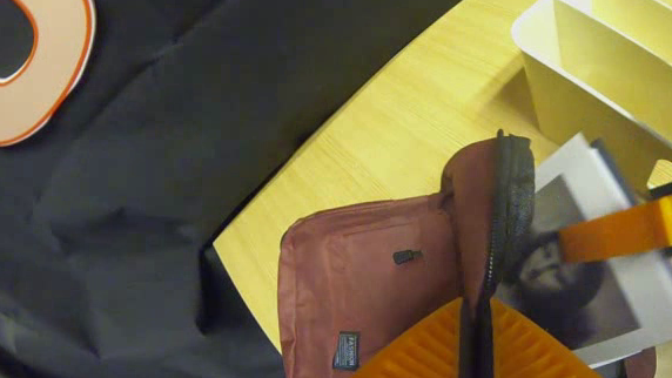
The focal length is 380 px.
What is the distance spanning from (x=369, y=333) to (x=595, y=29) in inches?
17.19

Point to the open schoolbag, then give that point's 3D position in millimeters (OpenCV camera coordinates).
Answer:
[371,290], at (32, 121, 383)

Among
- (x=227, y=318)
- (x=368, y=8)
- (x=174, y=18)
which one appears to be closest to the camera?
(x=174, y=18)

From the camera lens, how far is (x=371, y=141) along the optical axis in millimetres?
580

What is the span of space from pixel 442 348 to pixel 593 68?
415 mm

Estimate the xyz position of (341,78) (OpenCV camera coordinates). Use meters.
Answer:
(0.002, -0.195, 0.570)

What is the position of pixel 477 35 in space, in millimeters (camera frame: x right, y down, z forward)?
(228, -300, 559)

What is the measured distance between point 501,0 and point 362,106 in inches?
13.70

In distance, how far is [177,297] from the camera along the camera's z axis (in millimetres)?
545

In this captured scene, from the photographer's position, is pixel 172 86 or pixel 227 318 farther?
pixel 227 318

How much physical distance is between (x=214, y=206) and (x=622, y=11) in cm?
67.0

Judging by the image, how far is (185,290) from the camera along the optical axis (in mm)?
566

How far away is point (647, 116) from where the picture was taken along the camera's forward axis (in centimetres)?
32.3

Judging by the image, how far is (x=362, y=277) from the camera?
1.282ft

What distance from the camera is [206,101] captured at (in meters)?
0.448

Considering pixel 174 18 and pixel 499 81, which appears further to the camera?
pixel 499 81

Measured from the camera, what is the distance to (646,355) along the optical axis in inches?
9.88

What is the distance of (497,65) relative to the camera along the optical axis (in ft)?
1.695
